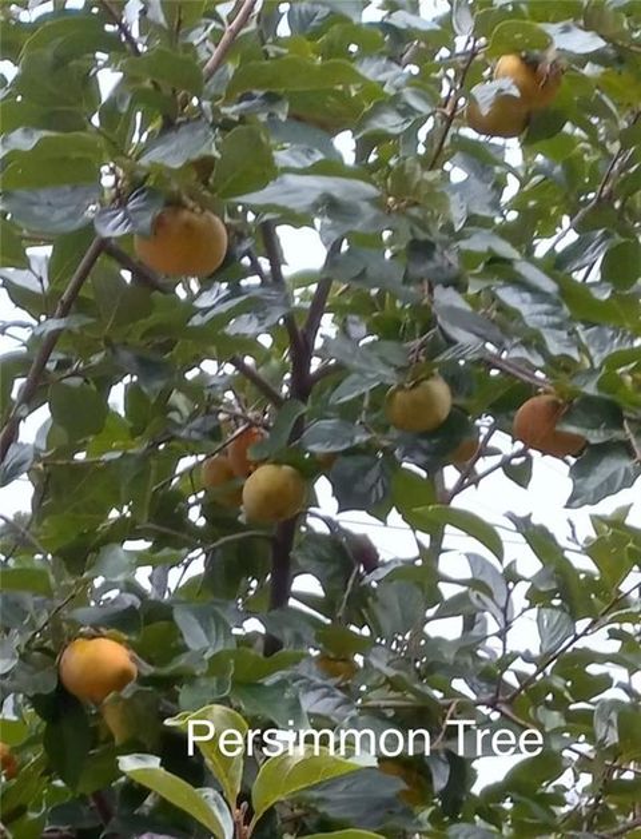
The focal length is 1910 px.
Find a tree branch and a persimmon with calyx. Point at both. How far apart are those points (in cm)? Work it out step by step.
Tree branch: pixel (289, 319), depth ~ 166.0 cm
Persimmon with calyx: pixel (183, 243), depth ~ 147.9 cm
Difference across the image ~ 9.3 cm
Depth difference = 166.0 - 147.9 = 18.1 cm
Distance = sqrt(difference across the image**2 + depth difference**2) = sqrt(9.3**2 + 18.1**2) = 20.3 cm
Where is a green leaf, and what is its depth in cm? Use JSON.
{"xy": [293, 75], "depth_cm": 146.4}
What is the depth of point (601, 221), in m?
1.747
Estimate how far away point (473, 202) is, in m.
1.590
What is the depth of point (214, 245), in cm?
149.1
